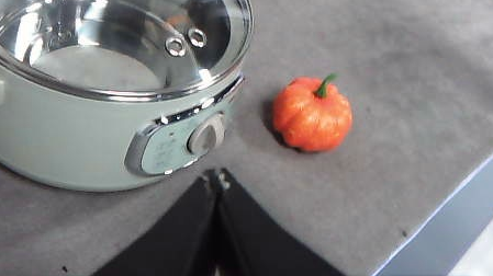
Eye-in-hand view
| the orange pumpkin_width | 83 millimeters |
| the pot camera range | 519 millimeters |
